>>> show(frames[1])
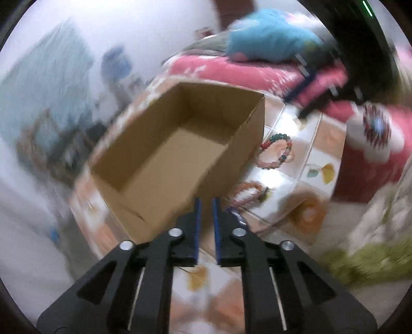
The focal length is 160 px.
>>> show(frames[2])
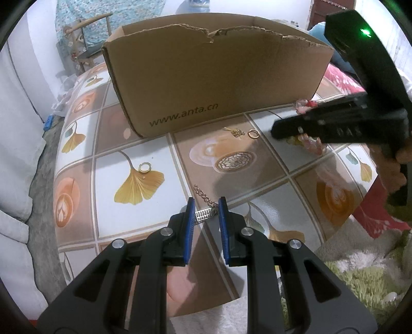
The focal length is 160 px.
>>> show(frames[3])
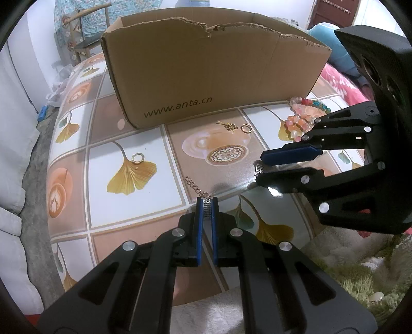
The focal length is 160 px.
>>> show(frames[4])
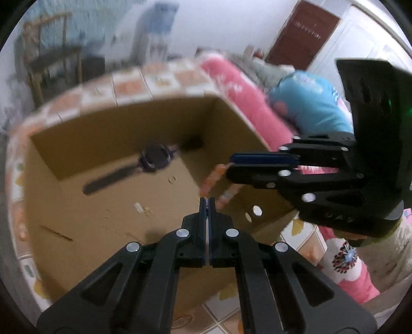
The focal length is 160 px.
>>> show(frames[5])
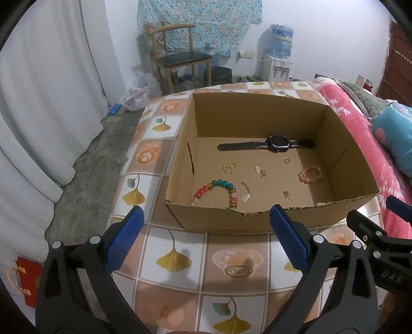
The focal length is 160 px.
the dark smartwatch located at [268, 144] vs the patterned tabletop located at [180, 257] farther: The dark smartwatch
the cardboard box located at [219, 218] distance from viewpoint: 16.1 cm
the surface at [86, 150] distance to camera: 99.2 cm
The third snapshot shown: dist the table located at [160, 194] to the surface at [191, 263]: 7.4 cm
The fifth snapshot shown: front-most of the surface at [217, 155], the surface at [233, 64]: The surface at [217, 155]
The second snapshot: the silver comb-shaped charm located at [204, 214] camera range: 12.5 cm
